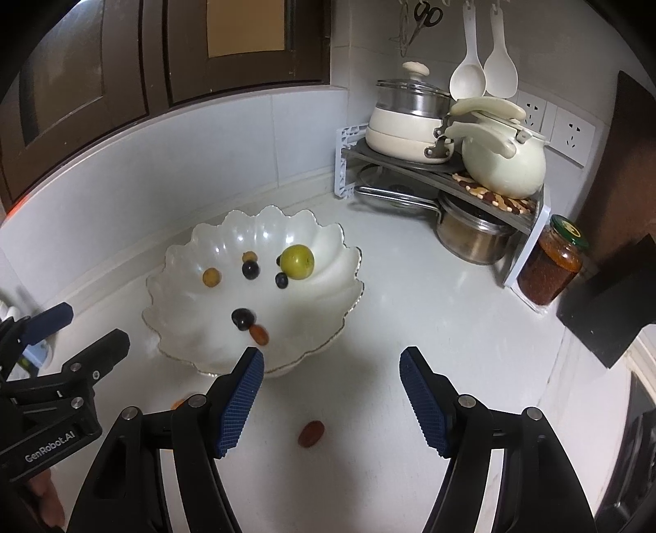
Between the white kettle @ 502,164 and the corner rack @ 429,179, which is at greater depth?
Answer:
The corner rack.
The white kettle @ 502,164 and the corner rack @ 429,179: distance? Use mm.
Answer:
123 millimetres.
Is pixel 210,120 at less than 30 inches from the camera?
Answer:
Yes.
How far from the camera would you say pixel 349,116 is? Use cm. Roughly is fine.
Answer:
48 centimetres.
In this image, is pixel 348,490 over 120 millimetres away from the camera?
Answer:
Yes.
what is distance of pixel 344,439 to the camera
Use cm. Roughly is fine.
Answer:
22 centimetres.
